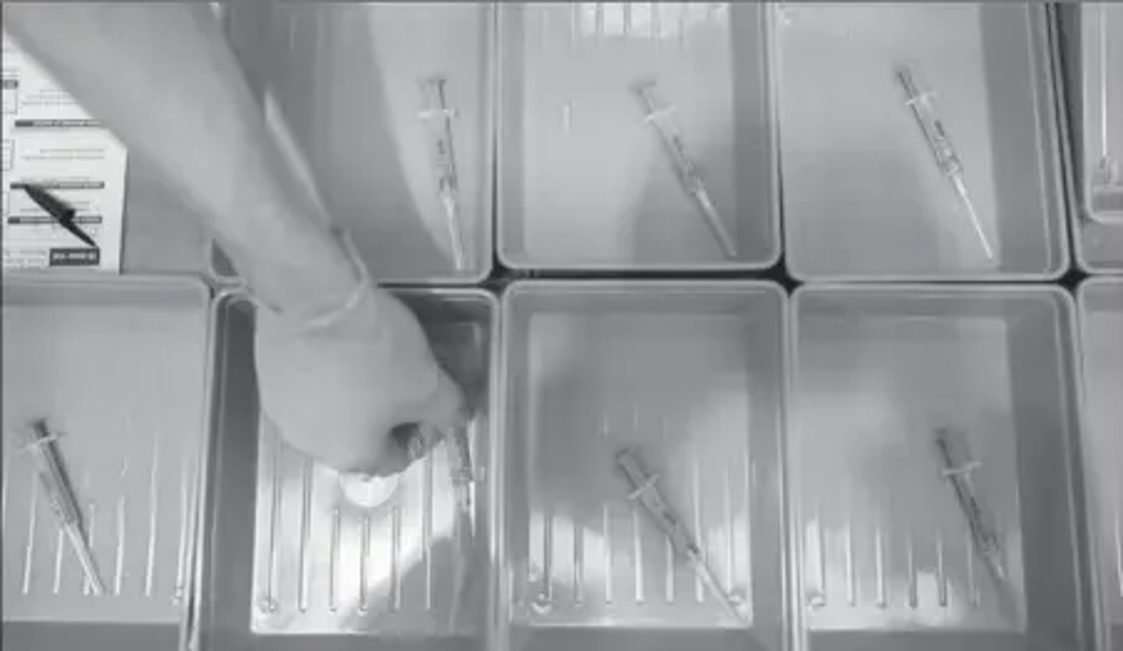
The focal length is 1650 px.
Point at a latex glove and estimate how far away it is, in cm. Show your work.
Pixel: (354, 383)
Edge pixels: (257, 354), (460, 418)
Size in the image = √((460 − 257)² + (418 − 354)²) = 213 px
Physical size ≈ 11.0 cm
Depth = focal length × physical size ÷ size in the image = 1650 × 11.0 ÷ 213 = 85.2 cm
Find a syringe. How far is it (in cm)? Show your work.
Pixel: (942, 147)
Edge pixels: (903, 65), (992, 259)
Size in the image = √((992 − 903)² + (259 − 65)²) = 213 px
Physical size ≈ 12.8 cm
Depth = focal length × physical size ÷ size in the image = 1650 × 12.8 ÷ 213 = 99.2 cm
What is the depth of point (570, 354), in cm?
98.1
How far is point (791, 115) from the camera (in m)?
1.001
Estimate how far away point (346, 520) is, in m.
0.960
